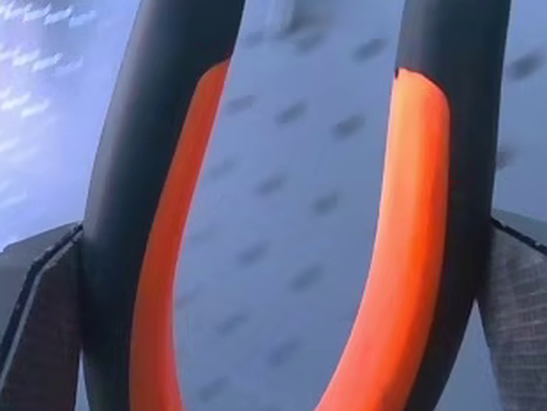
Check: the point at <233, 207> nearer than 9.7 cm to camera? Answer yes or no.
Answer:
no
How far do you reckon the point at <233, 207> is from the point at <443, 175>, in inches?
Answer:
~4.5 in
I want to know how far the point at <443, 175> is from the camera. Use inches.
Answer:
~3.5 in
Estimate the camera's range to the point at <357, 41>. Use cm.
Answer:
~18.2 cm
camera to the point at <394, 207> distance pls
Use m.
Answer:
~0.092 m
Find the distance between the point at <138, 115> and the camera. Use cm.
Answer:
~8.5 cm
